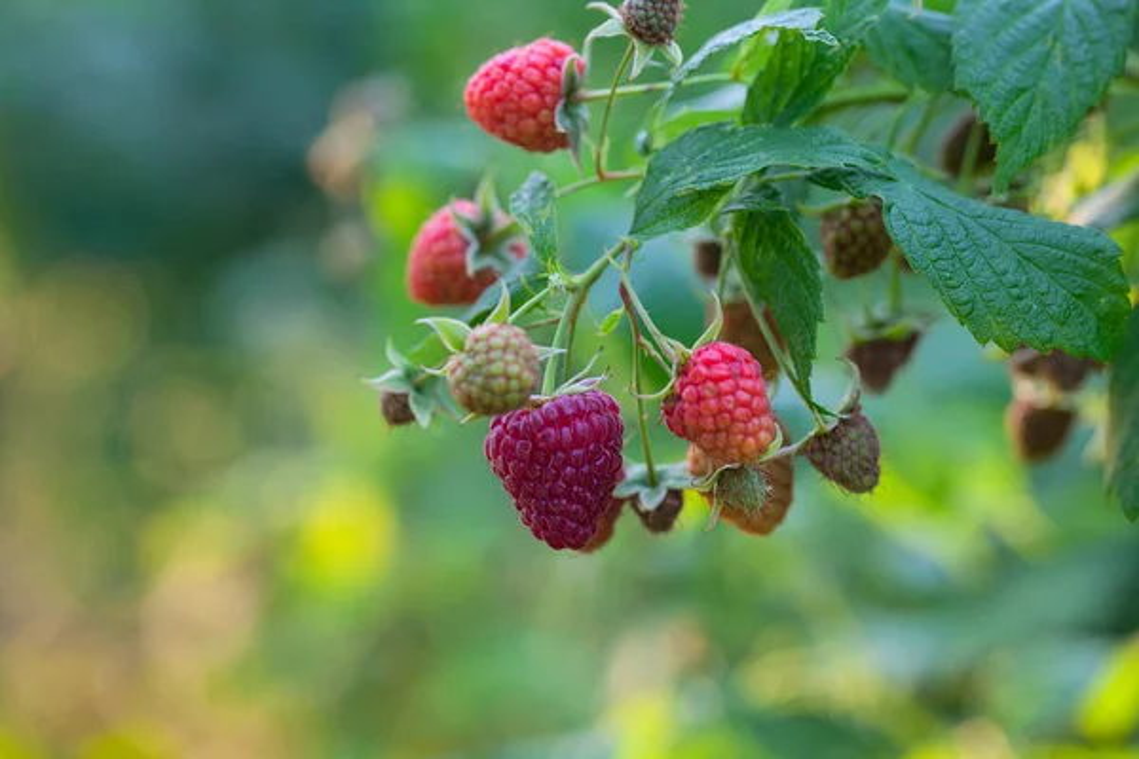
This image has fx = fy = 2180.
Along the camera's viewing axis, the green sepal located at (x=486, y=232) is 364 mm out.
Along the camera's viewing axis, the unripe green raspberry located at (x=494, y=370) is 290 mm out.
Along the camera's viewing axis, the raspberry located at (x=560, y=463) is 315 mm out.
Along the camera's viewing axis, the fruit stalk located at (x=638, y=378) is 315 mm out.
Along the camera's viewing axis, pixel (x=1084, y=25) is 330 mm out.
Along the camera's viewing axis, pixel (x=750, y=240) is 327 mm out.
